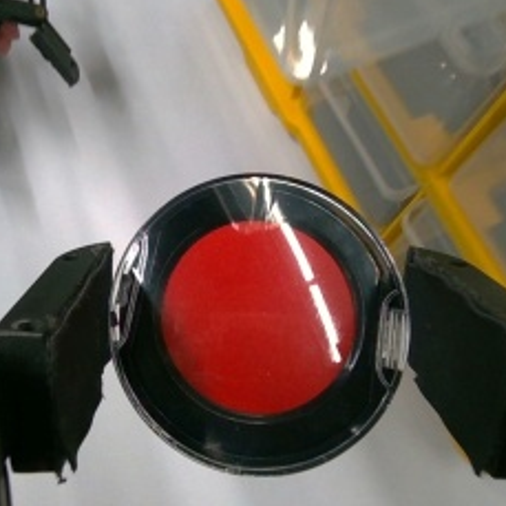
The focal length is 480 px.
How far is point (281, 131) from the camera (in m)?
0.359
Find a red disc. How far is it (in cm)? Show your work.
Location: (257, 310)
Edge pixels: (190, 249), (325, 385)
Apparent size = sqrt((325 - 190)^2 + (385 - 249)^2) = 192 px
Real size ≈ 3.3 cm
Depth = focal length * real size / apparent size = 480 * 3.3 / 192 = 8.2 cm
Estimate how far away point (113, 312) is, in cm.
8.3
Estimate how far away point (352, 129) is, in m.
0.250
